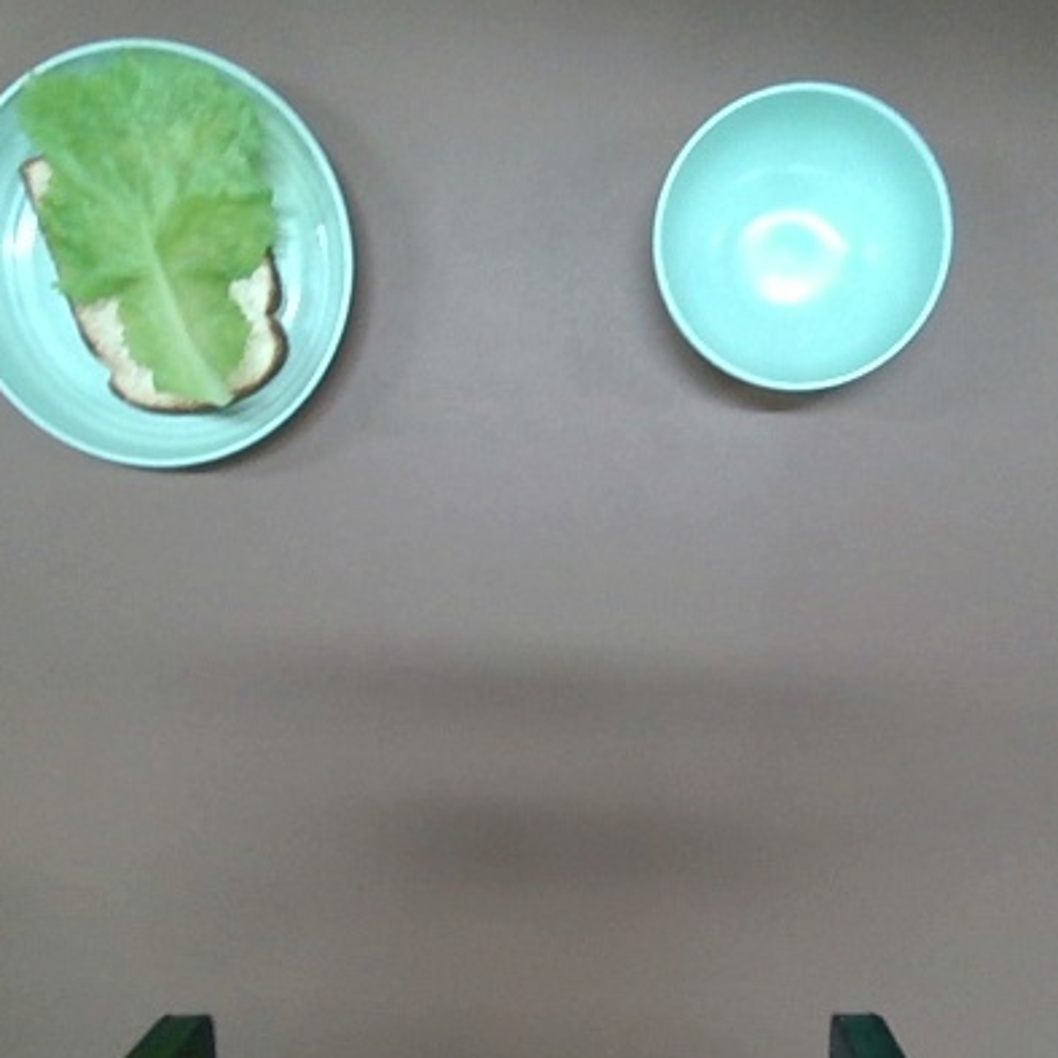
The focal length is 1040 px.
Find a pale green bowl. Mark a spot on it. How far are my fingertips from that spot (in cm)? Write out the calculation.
Where the fingertips would meet: at (525, 1039), depth ≈ 16.4 cm
Pale green bowl: at (806, 210), depth ≈ 51.0 cm
Forward = object depth - fingertip depth = 51.0 - 16.4 = 34.6 cm
Right of the fingertips ≈ 11.7 cm
Down from the fingertips ≈ -27.6 cm
Total distance = √(forward² + right² + down²) = √(34.6² + 11.7² + (-27.6)²) = 45.8 cm
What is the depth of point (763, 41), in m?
0.511
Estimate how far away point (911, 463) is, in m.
0.543
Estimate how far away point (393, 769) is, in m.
0.571
